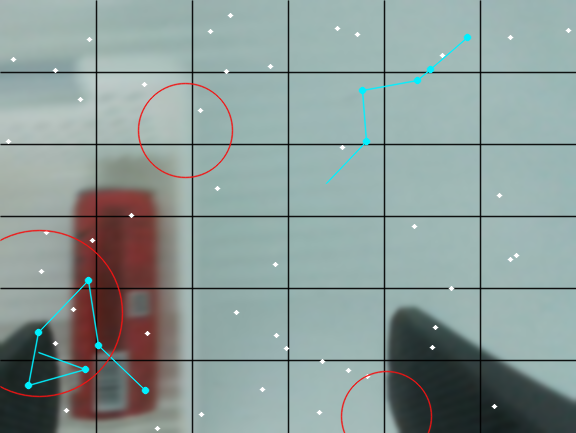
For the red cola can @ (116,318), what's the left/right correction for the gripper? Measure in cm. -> 5.7 cm to the left.
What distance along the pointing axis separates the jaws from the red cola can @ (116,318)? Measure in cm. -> 16.6 cm.
